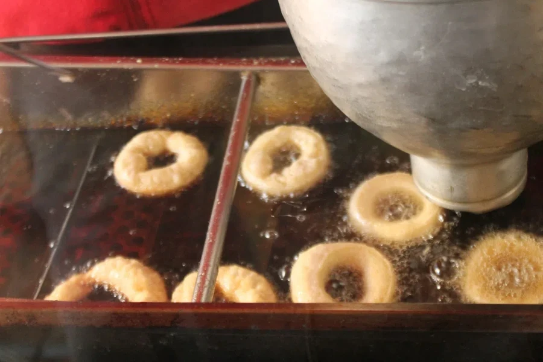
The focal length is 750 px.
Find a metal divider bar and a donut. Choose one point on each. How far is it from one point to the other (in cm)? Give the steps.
Metal divider bar: pixel (225, 193), depth ≈ 56.8 cm
Donut: pixel (116, 280), depth ≈ 58.1 cm
Gap in the image plane ≈ 10.8 cm
Depth gap = 58.1 − 56.8 = 1.3 cm
Total distance = √(gap in the image plane² + depth gap²) = √(10.8² + 1.3²) = 10.9 cm
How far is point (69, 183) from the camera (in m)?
0.669
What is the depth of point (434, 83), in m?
0.390
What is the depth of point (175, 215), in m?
0.625
